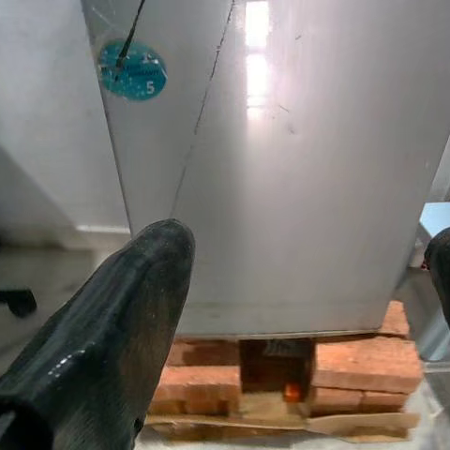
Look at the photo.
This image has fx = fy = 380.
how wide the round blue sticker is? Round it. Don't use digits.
seven centimetres
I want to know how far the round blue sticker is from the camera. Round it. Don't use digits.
forty-one centimetres
